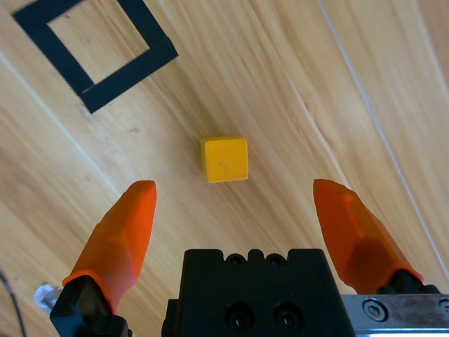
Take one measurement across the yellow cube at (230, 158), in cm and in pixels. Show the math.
Actual size ≈ 4.3 cm
Edge pixels: (202, 160), (247, 157)
Size in the image = √((247 − 202)² + (160 − 157)²) = 45 px
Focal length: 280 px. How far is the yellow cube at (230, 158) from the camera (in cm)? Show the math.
Depth = focal length × actual size / size in the image = 280 × 4.3 / 45 = 26.8 cm
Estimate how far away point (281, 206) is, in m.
0.322
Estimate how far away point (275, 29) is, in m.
0.280
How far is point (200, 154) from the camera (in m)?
0.291
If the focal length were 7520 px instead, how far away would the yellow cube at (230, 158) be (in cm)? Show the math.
Depth = focal length × actual size / size in the image = 7520 × 4.3 / 45 = 718.6 cm
